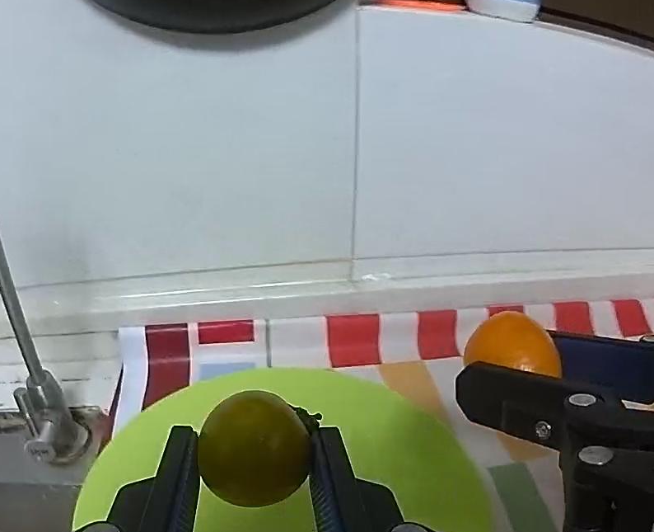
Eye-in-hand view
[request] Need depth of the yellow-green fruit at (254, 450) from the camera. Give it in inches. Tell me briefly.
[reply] The z-distance from the camera to the yellow-green fruit at (254, 450) is 4.2 inches.
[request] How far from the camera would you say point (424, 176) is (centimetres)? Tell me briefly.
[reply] Point (424, 176) sits 36.2 centimetres from the camera.
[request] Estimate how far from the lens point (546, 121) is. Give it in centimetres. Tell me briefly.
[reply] Point (546, 121) appears at a camera distance of 35.8 centimetres.
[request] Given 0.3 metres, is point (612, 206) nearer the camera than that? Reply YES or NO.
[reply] NO.
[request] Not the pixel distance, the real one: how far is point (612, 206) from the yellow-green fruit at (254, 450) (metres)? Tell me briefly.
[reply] Point (612, 206) and the yellow-green fruit at (254, 450) are 0.421 metres apart.
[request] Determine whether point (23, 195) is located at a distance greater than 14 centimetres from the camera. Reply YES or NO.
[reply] YES.
